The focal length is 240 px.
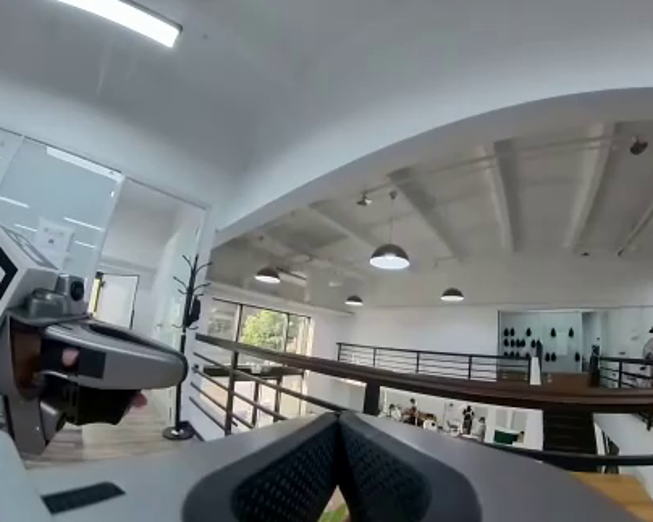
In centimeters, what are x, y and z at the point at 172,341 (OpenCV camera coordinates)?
(-155.7, 76.3, 214.9)

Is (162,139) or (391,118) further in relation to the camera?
(162,139)

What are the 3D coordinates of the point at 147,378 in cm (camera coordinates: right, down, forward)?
(-12.6, 7.7, 13.7)

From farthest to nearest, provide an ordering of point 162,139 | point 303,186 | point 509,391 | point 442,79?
point 162,139 → point 303,186 → point 442,79 → point 509,391

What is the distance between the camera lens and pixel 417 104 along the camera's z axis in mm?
1235

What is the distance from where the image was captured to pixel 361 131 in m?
1.490

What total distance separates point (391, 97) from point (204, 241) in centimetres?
217.5

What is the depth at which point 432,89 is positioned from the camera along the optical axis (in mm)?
1198

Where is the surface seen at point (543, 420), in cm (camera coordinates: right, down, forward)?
(350.7, 246.4, 254.8)

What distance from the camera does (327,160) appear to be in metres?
1.628

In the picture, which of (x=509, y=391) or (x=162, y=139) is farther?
(x=162, y=139)

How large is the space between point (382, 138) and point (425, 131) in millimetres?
273

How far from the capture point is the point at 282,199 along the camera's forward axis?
6.336 feet

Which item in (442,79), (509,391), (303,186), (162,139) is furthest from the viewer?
(162,139)

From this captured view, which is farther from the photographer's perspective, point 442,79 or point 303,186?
point 303,186

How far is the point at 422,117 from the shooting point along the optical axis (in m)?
1.172

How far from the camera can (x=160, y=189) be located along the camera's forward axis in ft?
7.372

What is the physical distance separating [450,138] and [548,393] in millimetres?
1192

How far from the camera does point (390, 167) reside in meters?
1.417

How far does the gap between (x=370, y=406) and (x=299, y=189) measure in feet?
4.853

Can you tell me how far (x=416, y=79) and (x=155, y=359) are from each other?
181.0 centimetres

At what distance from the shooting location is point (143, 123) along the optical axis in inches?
85.10

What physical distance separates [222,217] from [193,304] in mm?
1049
